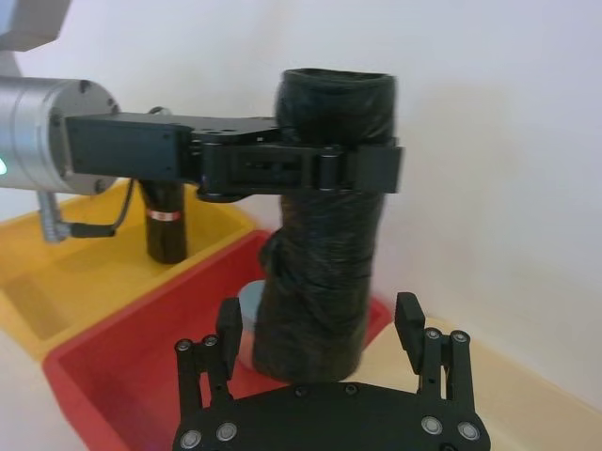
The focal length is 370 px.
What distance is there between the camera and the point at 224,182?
14.1 cm

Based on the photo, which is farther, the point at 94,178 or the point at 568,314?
the point at 568,314

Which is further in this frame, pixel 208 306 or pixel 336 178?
pixel 208 306

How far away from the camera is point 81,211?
421 mm

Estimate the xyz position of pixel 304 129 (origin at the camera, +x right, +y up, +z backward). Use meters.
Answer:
(0.001, 0.039, -0.150)

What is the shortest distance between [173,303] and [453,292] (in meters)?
0.26

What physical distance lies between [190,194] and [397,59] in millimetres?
293

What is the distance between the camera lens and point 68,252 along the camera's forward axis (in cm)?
42.8

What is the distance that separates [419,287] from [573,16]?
0.23 meters

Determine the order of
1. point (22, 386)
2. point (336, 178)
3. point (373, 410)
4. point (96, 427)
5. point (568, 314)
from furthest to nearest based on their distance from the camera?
1. point (22, 386)
2. point (568, 314)
3. point (96, 427)
4. point (336, 178)
5. point (373, 410)

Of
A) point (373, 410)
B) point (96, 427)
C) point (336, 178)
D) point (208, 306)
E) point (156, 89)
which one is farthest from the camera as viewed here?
point (156, 89)

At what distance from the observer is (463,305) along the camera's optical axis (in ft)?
1.07

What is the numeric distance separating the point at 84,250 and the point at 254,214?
20.7 centimetres

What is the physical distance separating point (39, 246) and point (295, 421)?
1.368ft

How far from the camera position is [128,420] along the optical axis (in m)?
0.30

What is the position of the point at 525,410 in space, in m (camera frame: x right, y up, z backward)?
(0.191, -0.159, -0.315)

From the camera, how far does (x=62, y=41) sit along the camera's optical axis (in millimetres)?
535

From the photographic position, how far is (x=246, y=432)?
0.319 feet

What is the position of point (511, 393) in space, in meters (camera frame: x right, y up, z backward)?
(0.181, -0.146, -0.317)

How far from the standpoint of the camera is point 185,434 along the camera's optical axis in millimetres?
97

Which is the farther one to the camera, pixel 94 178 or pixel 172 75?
pixel 172 75

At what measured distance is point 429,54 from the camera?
0.26 meters
